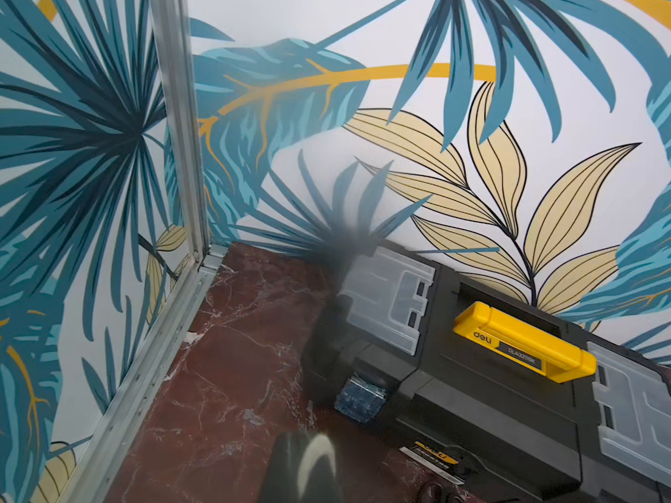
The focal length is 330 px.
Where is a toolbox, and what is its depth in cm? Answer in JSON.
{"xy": [540, 413], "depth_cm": 34.4}
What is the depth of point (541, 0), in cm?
33.6
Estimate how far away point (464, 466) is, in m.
0.396
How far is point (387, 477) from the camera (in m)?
0.450
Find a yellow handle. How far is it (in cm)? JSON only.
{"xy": [520, 341], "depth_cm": 34.3}
